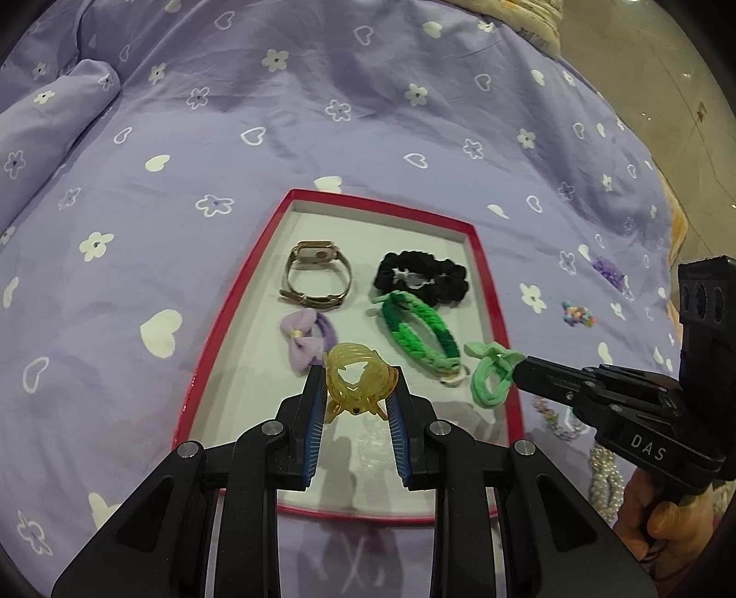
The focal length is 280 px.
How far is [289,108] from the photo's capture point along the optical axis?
0.346m

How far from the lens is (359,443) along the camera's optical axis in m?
0.166

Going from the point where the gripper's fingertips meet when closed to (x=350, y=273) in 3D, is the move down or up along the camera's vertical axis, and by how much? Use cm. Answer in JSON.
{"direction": "up", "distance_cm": 6.0}

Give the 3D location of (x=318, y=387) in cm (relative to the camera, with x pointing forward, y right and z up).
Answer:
(10.1, -1.3, -3.1)

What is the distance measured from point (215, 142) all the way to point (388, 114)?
0.273 meters

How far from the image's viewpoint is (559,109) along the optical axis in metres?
0.363

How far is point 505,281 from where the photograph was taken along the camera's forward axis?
0.292 m

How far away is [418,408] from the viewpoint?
0.090 metres

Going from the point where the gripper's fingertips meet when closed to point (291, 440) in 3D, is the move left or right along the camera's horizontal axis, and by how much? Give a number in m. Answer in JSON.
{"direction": "left", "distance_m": 0.018}

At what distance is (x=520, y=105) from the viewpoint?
1.262 ft

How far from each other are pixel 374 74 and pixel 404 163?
0.170 metres

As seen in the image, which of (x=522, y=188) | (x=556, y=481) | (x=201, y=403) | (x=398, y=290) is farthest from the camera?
(x=522, y=188)

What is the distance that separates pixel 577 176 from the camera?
0.422 metres

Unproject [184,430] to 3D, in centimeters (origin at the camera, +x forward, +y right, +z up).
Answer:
(13.2, -9.9, -7.5)

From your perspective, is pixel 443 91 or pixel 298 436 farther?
pixel 443 91

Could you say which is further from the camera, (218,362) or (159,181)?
(159,181)

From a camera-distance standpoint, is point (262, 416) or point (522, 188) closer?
point (262, 416)

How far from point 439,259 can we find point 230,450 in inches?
10.56

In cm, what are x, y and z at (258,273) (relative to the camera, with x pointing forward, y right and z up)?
(22.8, -8.1, 2.5)

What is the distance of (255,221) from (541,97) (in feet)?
1.906

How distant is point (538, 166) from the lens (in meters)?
0.442

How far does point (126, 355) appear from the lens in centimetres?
15.6

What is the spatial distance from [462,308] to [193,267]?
0.244 meters

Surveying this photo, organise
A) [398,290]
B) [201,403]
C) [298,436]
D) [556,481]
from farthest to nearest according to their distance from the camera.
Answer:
[398,290] > [201,403] > [298,436] > [556,481]

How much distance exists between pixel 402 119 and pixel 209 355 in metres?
0.443

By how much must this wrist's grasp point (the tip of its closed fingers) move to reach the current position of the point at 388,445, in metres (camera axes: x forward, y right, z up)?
(0.036, 0.022, -0.058)

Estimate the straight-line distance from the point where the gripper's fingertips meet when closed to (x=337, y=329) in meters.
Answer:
0.090
